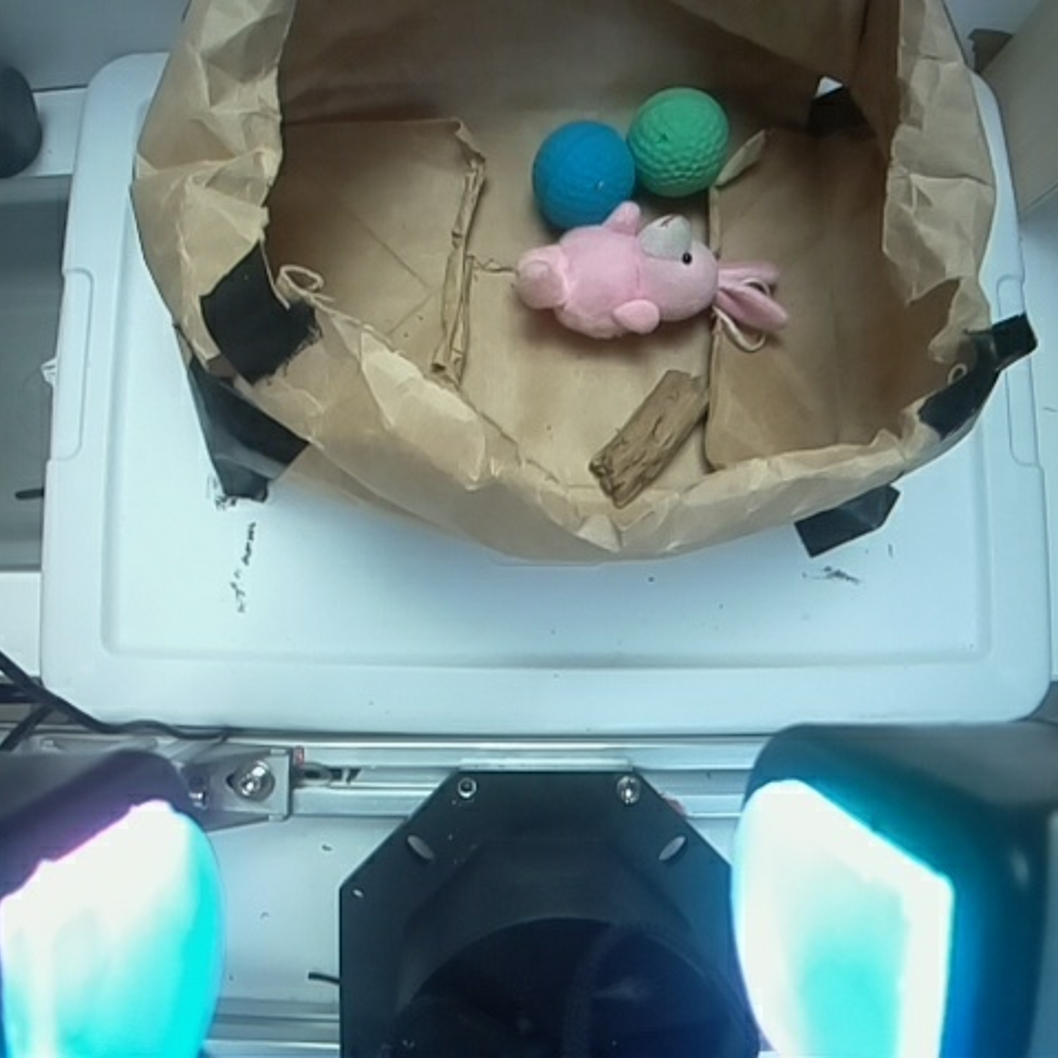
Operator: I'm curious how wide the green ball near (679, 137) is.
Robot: 0.037 m.
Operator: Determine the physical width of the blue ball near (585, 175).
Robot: 0.039 m.
